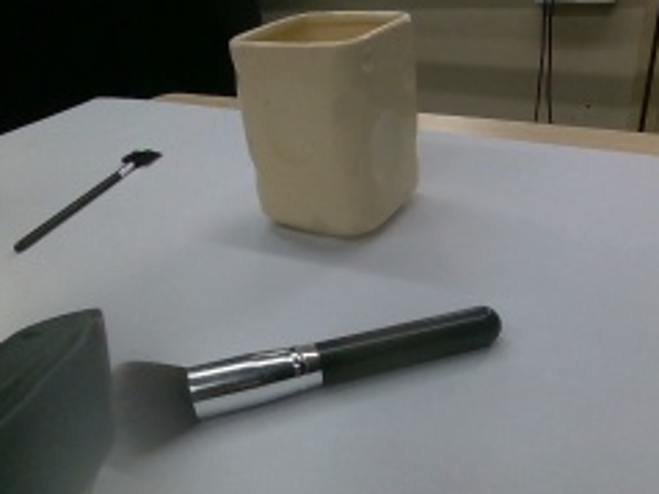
(1) A case fits the metal ferrule at (246,379) snugly. Would there be room to spare if the cream square cup at (323,62) were put in it instead?
A. yes
B. no
Solution: B.
(2) If the cream square cup at (323,62) rested centered on top of the metal ferrule at (246,379), would it hide the metal ferrule at (246,379) from a camera looking straight down?
A. yes
B. no
Solution: A.
